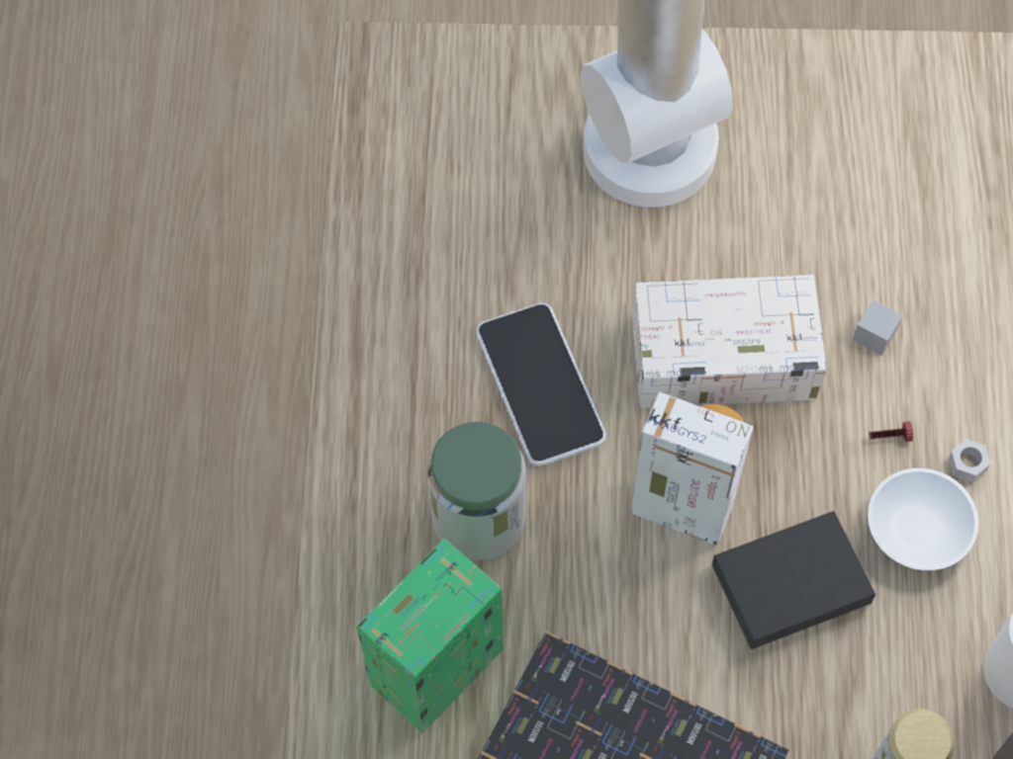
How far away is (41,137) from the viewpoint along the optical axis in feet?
9.397

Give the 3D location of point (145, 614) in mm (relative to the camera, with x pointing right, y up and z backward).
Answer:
(-456, -297, -2551)

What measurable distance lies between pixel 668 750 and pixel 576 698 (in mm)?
91

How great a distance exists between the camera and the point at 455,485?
1.725 meters

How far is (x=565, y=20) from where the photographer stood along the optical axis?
2.949 m

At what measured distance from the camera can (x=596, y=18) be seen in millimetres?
2950

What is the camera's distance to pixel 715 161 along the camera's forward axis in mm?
2019

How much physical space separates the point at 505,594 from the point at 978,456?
18.05 inches

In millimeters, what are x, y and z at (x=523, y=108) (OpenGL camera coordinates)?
(18, 276, -2048)

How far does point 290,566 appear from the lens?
8.458 ft

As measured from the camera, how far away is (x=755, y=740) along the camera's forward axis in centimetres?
173.9

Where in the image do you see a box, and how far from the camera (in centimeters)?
(792, 579), 179.6 centimeters

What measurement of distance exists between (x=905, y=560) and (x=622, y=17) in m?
0.551

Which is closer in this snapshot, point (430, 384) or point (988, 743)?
point (988, 743)

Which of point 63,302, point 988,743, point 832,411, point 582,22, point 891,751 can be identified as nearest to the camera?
point 891,751

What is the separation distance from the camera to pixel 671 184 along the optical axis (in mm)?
1967

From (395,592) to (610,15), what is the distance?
1.502 m

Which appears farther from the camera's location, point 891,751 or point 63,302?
point 63,302
